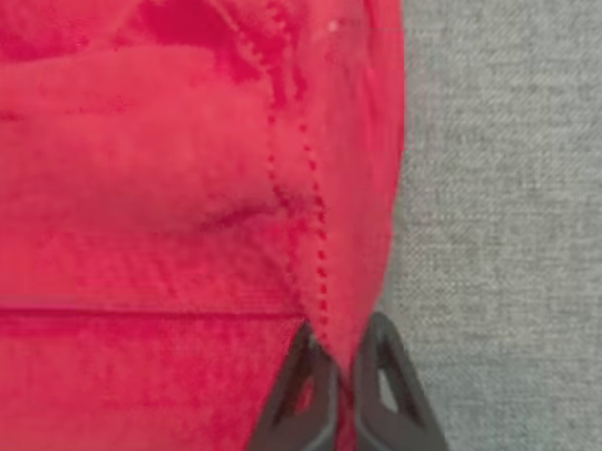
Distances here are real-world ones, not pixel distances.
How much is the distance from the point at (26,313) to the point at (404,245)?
A straight line from the point at (26,313) to the point at (404,245) would be 7.1 cm long.
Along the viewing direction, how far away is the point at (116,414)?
In this image, the depth of the point at (116,414) is roughly 11.3 cm.
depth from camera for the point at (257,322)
The picture puts the point at (257,322) at a depth of 11.3 cm.
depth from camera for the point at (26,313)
The camera sees the point at (26,313) at a depth of 11.7 cm.
